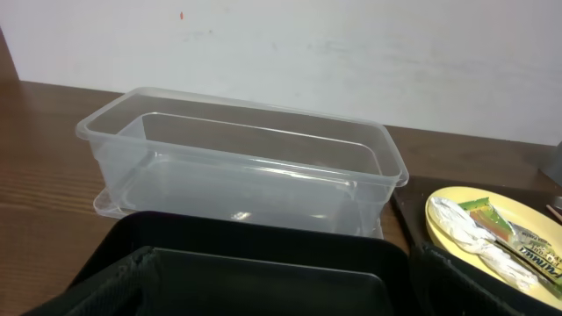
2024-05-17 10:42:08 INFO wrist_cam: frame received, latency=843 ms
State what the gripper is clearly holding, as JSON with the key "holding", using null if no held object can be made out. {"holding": null}
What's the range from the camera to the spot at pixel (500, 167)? It's about 520 millimeters away.
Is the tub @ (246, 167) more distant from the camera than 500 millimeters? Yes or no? no
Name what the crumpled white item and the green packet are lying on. a yellow plate
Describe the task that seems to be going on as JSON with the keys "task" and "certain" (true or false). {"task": "possibly moving or sorting items among the containers and plate on the table", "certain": false}
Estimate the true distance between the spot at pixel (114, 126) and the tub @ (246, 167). Roughly 166 millimeters in a straight line.
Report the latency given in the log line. 843 ms
